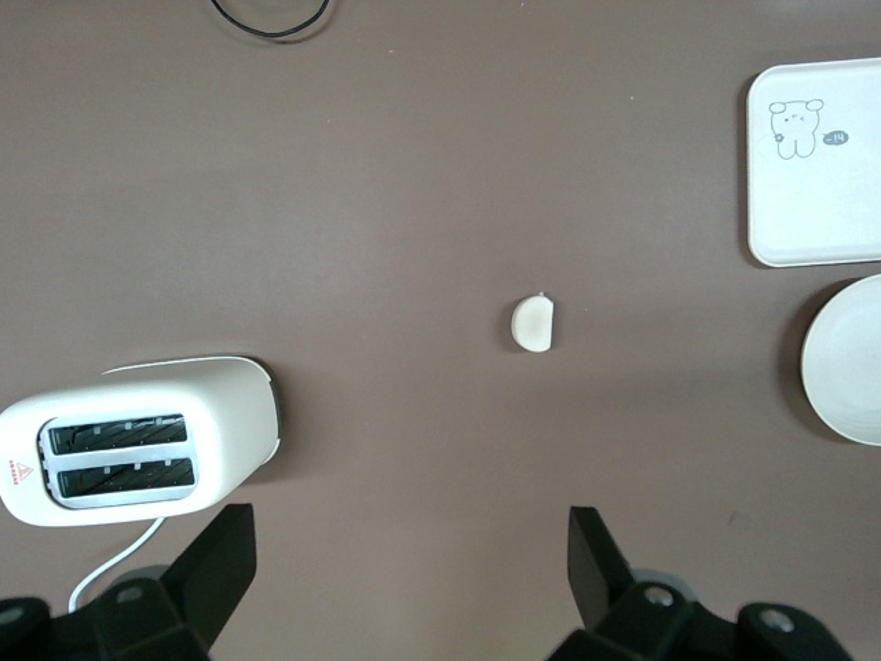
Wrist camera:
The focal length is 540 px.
I'm curious how wide the small cream bun is. Give it in inches. Answer in JSON.
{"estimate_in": 1.8}
Give me the depth of the round cream plate. Give it in inches. Answer in JSON.
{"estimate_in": 24.3}
distance the rectangular tray at (819, 165) and the cream toaster at (139, 438)
Give it in inches. Answer in JSON.
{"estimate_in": 30.8}
